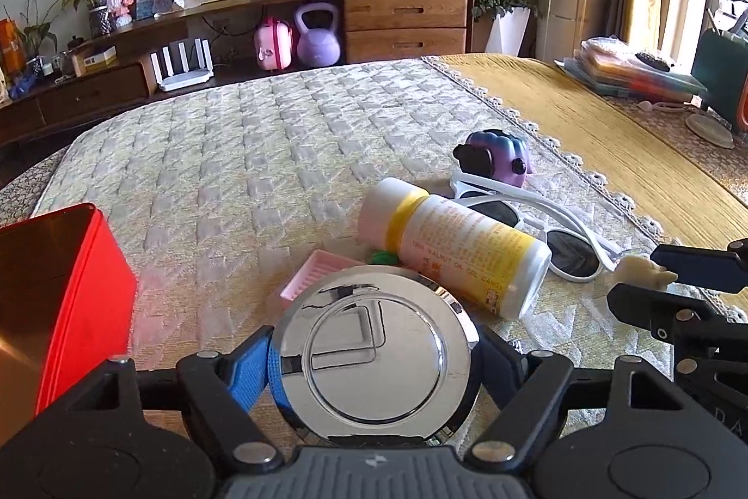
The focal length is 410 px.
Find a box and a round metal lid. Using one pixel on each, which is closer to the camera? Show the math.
Box: at (38, 296), depth: about 21.7 cm
Round metal lid: at (374, 345), depth: about 12.8 cm
Compare the depths: 12.8 < 21.7
Closer to the camera: round metal lid
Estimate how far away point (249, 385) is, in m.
0.11
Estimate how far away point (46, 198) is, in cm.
32.7
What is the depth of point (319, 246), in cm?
26.3
